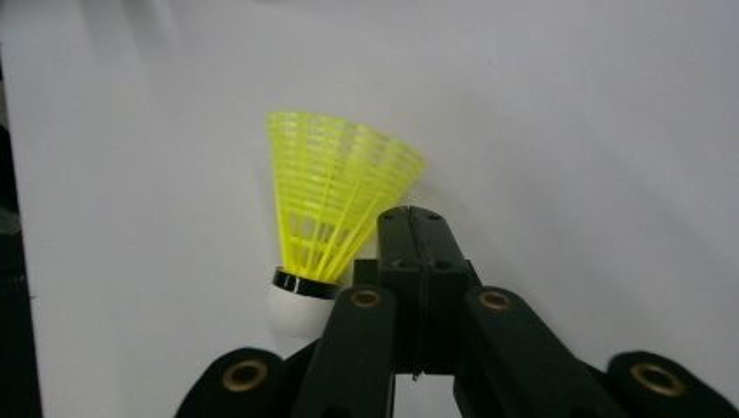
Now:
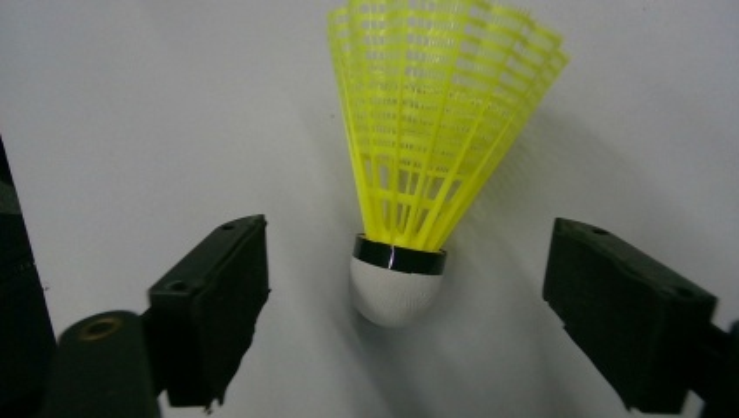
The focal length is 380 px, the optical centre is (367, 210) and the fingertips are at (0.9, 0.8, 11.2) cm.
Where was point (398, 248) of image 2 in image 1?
[301, 278]
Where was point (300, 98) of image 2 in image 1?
[254, 162]
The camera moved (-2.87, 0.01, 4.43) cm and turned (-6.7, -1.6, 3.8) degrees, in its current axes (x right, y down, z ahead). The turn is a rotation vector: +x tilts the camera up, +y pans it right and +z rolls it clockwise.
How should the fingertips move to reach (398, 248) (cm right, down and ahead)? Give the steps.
Match in image 1: (301, 278)
Lens distortion: small
Corrected for the turn = (301, 278) rotated by (6.7, 1.6, -3.8) degrees = (316, 236)
Disparity in x = 316 - 398 = -82 px
Pixels from centre = 316 - 367 = -51 px
Depth = (focal length * move right - pixels from centre * move ahead) / disparity = (380 * (-2.87) - (-51) * 4.43) / (-82) = (-1090.6 - (-225.93)) / (-82) = -864.67 / (-82) = 10.5 cm
Right of the camera = (x - centre x) * depth / focal length = (398 - 367) * 10.5 / 380 = 0.9 cm
Down from the camera = (y - centre y) * depth / focal length = (248 - 210) * 10.5 / 380 = 1.1 cm
Offset = (right, down, depth) - fingertips = (0.9, 1.1, 10.5) - (0.9, 0.8, 11.2) = (0.0, 0.3, -0.7) cm
Would closing now pinch that exact spot? yes
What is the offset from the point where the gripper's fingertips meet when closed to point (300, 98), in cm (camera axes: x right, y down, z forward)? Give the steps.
Match in image 1: (254, 162)
Lens distortion: small
Corrected for the turn = (254, 162) rotated by (6.7, 1.6, -3.8) degrees = (259, 124)
Disparity in x = 259 - 300 = -41 px
Pixels from centre = 259 - 367 = -108 px
Depth = (focal length * move right - pixels from centre * move ahead) / disparity = (380 * (-2.87) - (-108) * 4.43) / (-41) = (-1090.6 - (-478.44)) / (-41) = -612.16 / (-41) = 14.9 cm
Right of the camera = (x - centre x) * depth / focal length = (300 - 367) * 14.9 / 380 = -2.6 cm
Down from the camera = (y - centre y) * depth / focal length = (98 - 210) * 14.9 / 380 = -4.4 cm
Offset = (right, down, depth) - fingertips = (-2.6, -4.4, 14.9) - (0.9, 0.8, 11.2) = (-3.5, -5.2, 3.7) cm
Would closing now pinch that exact spot? no
